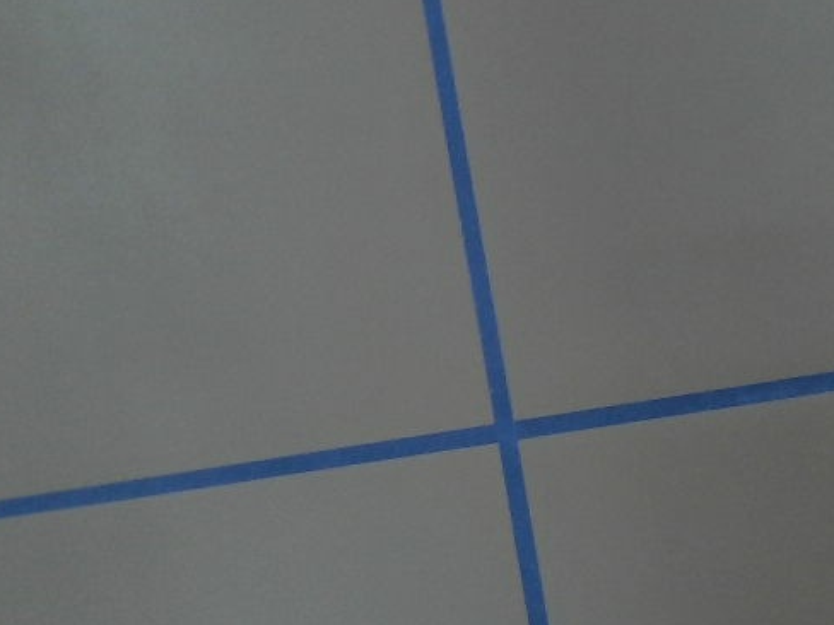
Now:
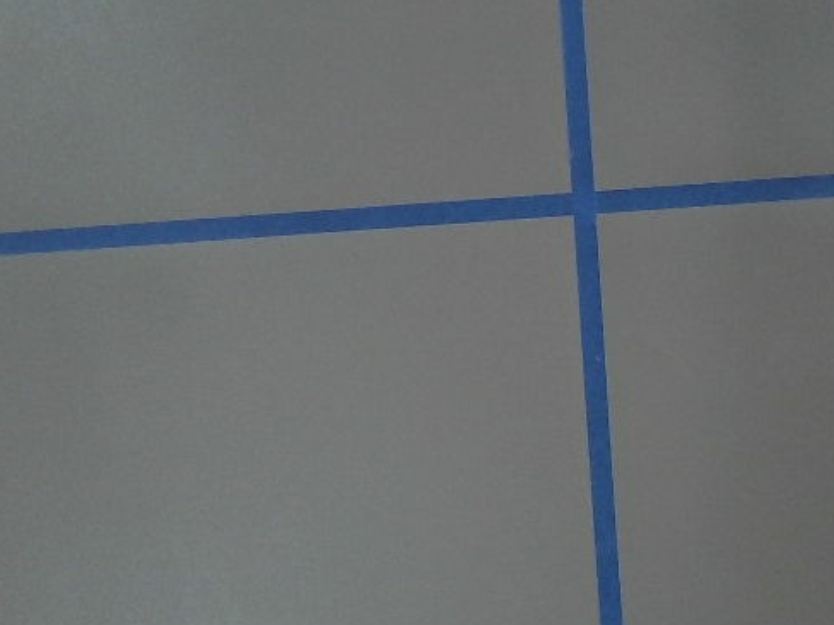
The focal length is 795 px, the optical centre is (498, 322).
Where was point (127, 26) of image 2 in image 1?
[148, 261]
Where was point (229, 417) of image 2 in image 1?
[250, 594]
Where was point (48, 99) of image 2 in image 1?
[85, 328]
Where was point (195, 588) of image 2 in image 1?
out of view
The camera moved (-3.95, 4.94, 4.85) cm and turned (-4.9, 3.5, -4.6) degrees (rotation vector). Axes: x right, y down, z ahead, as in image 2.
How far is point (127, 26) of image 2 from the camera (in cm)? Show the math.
Match in image 1: (148, 261)
Lens distortion: small
With the camera's turn undone = (148, 261) rotated by (4.9, -3.5, 4.6) degrees = (93, 158)
Disparity in y = 158 - 26 = 132 px
Pixels from centre = 158 - 322 = -164 px
Depth = (focal length · move down - pixels from centre · move ahead) / disparity = (795 · 4.94 - (-164) · 4.85) / 132 = (3927.3 - (-795.4)) / 132 = 4722.7 / 132 = 35.8 cm
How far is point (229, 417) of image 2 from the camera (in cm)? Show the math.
Match in image 1: (250, 594)
Lens distortion: small
With the camera's turn undone = (250, 594) rotated by (4.9, -3.5, 4.6) degrees = (184, 503)
Disparity in y = 503 - 417 = 86 px
Pixels from centre = 503 - 322 = 181 px
Depth = (focal length · move down - pixels from centre · move ahead) / disparity = (795 · 4.94 - 181 · 4.85) / 86 = (3927.3 - 877.85) / 86 = 3049.45 / 86 = 35.5 cm
